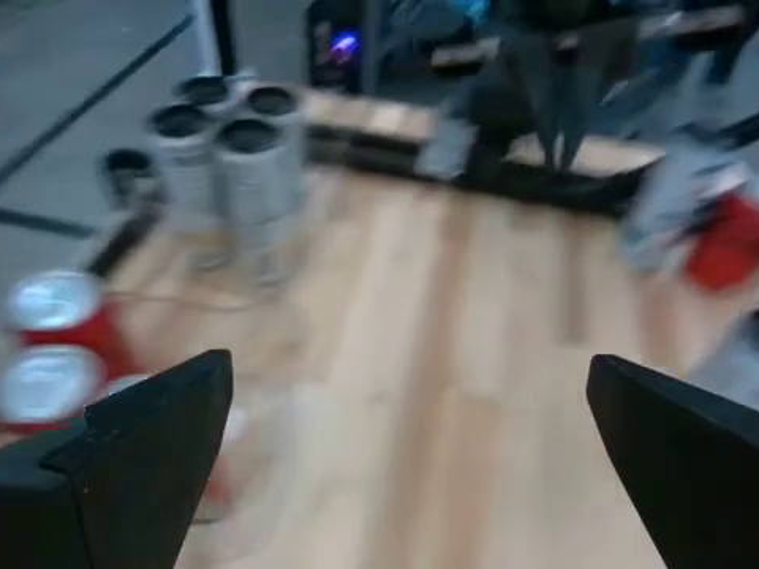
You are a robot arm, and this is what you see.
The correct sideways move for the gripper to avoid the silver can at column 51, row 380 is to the right.
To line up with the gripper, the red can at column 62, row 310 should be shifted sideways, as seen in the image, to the right.
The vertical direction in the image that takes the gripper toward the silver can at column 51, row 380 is down.
